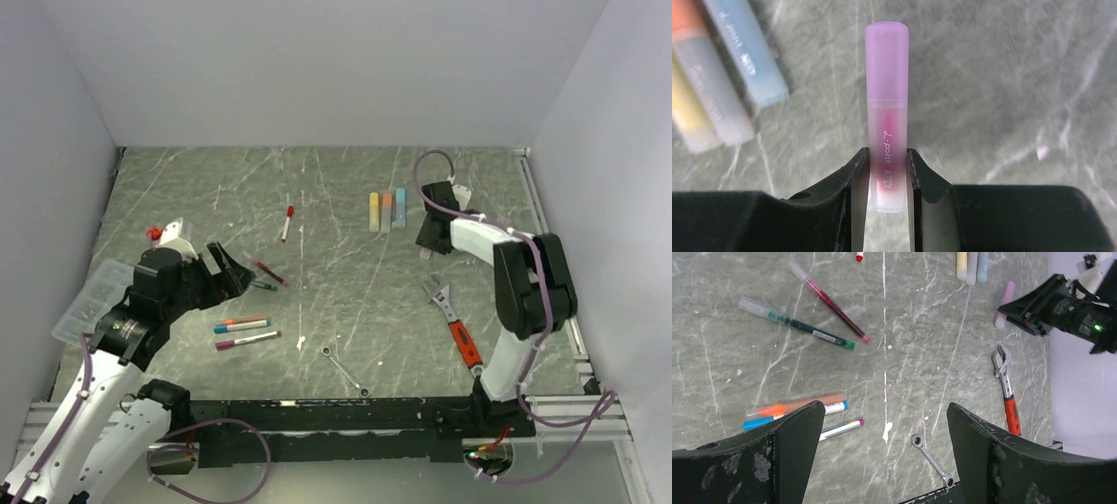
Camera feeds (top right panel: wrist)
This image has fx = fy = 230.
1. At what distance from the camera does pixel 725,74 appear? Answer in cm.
15.3 cm
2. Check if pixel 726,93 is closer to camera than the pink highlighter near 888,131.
no
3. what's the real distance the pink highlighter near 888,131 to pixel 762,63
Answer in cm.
9.2 cm
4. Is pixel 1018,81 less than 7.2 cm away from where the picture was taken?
no
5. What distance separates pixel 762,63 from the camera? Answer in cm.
14.3 cm
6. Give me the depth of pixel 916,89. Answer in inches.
5.9 in
